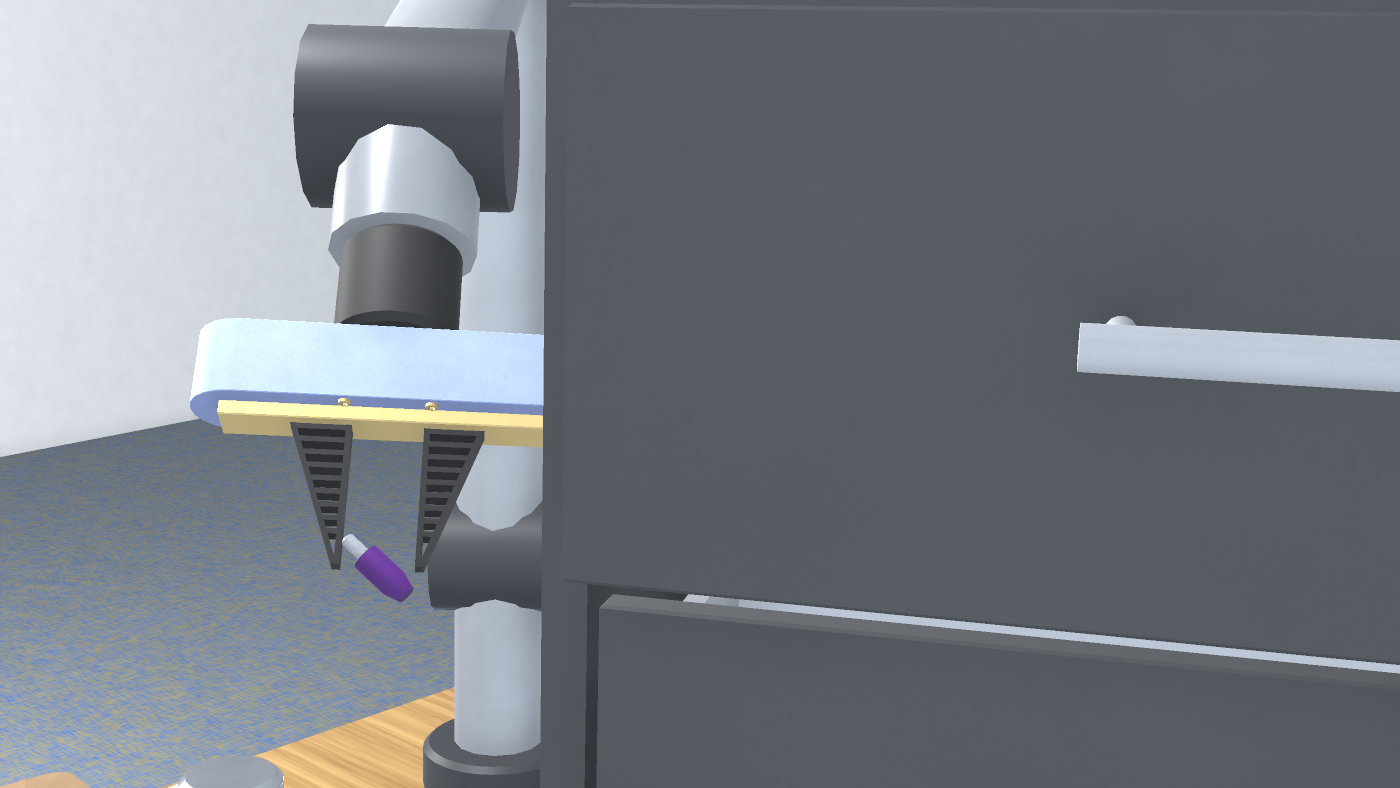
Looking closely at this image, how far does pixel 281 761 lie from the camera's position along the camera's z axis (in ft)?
3.688

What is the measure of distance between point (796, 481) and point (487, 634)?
0.693m

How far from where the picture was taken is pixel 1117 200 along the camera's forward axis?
359 mm

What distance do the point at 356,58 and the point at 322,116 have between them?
29mm

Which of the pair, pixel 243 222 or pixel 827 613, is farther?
pixel 243 222

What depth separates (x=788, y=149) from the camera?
37.5cm

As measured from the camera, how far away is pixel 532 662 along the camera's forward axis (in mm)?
1062

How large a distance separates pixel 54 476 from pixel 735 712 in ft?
14.509

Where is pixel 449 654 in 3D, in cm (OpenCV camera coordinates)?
(-50.8, 52.8, 307.9)

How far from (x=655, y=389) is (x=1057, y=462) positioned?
0.103 meters

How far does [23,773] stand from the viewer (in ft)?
8.152

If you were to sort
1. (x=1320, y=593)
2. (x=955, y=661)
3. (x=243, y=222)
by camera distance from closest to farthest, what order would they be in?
1. (x=1320, y=593)
2. (x=955, y=661)
3. (x=243, y=222)

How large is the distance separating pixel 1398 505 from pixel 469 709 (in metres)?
0.799

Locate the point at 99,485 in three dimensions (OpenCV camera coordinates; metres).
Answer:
(-1.717, 0.262, 4.346)

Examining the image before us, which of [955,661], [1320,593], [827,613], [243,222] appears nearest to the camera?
[1320,593]

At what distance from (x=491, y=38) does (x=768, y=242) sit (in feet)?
1.050

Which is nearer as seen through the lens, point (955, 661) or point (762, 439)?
point (762, 439)

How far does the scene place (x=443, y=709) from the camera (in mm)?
1229

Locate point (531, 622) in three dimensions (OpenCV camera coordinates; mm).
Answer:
(-117, 159, 1056)

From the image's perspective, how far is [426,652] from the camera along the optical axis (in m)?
3.087

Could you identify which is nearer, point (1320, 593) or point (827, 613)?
point (1320, 593)

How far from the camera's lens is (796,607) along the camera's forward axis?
59.8 centimetres

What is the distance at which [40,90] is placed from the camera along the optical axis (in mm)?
4626
